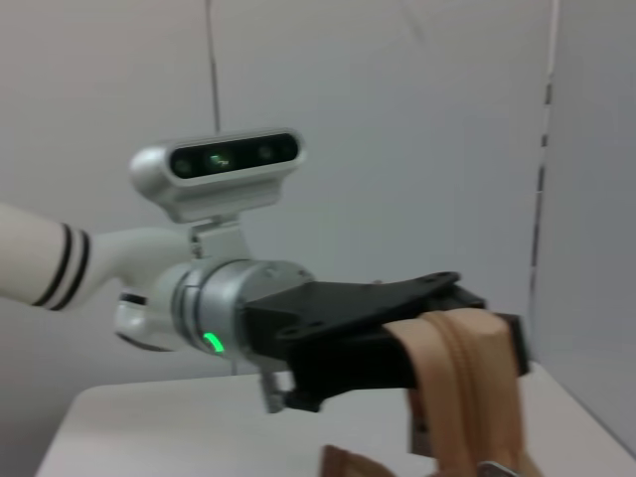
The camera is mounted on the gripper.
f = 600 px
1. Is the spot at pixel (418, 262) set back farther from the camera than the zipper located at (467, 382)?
yes
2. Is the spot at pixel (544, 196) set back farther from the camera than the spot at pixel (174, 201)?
yes
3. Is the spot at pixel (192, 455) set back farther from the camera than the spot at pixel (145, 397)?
no
